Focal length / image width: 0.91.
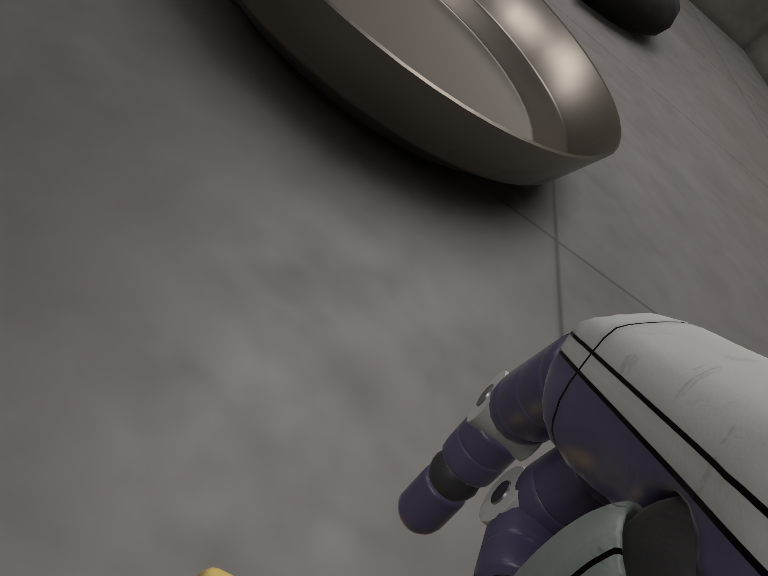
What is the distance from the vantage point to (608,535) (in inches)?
3.12

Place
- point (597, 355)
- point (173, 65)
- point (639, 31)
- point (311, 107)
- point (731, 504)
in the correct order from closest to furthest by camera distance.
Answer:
point (731, 504) → point (597, 355) → point (173, 65) → point (311, 107) → point (639, 31)

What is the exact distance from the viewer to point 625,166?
0.834m

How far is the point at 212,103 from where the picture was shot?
0.420 m

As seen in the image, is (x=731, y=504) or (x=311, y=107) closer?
(x=731, y=504)

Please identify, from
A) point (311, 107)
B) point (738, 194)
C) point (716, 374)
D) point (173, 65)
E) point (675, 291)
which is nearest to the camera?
point (716, 374)

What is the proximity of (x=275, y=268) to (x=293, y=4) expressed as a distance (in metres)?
0.184

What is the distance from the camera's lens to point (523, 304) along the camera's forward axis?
19.43 inches

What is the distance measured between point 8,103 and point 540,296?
35.7 cm

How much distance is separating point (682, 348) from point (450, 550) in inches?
9.66

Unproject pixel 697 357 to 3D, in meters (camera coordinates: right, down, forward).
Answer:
(0.043, 0.009, 0.096)

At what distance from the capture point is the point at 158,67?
1.347 feet

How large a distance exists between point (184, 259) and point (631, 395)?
0.880 ft

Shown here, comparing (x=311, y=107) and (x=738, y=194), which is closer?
(x=311, y=107)

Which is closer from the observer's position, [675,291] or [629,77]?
[675,291]

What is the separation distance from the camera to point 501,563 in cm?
14.4

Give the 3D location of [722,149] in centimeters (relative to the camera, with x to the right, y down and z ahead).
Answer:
(59.2, -24.2, 123.4)

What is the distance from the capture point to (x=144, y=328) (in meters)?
0.295

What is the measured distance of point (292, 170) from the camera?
427mm

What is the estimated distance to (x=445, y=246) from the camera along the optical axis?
47.9 centimetres

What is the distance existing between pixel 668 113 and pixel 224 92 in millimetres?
927

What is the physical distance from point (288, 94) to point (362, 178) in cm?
7.8

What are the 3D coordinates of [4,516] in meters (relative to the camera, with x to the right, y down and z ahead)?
(-0.119, 0.072, 0.221)
